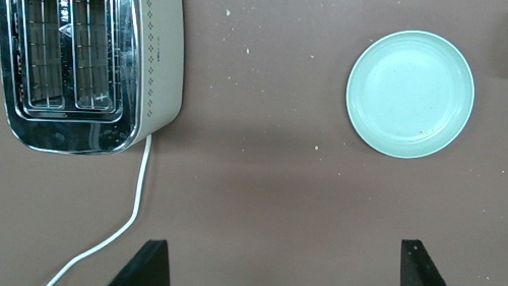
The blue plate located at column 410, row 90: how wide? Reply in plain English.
About 196mm.

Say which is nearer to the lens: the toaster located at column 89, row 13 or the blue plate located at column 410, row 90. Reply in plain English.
The toaster is in front.

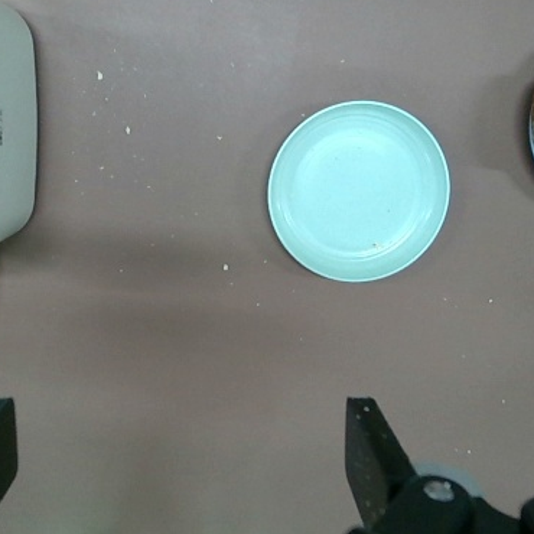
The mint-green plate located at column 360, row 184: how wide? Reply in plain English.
About 196mm.

